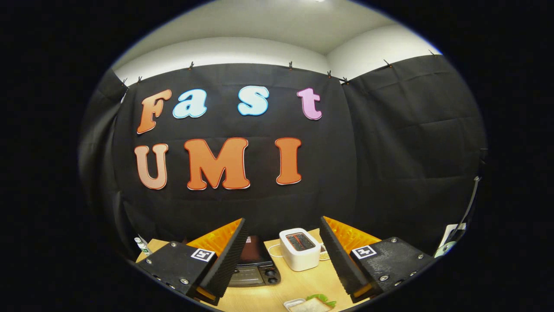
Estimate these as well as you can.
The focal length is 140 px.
depth to the surface at (281, 233):
21 inches
the surface at (356, 185) depth:
39 inches
the surface at (263, 190) camera depth:
30 inches
the surface at (355, 132) depth value:
39 inches
the surface at (317, 95) camera depth:
37 inches
the surface at (353, 187) depth:
38 inches
camera-to-surface at (232, 122) distance:
29 inches
